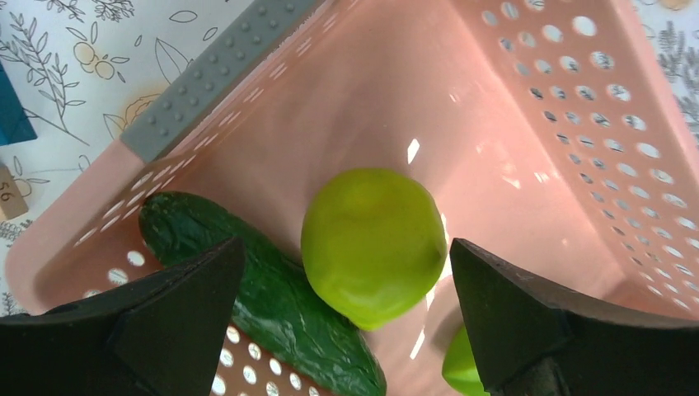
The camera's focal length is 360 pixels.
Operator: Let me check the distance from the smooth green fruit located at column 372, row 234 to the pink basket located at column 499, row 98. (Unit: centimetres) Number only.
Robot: 11.5
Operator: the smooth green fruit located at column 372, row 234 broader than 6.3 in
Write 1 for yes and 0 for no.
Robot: 0
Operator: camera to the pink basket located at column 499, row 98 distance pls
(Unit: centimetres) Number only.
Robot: 19.8
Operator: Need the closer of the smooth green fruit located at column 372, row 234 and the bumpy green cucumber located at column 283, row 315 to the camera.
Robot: smooth green fruit
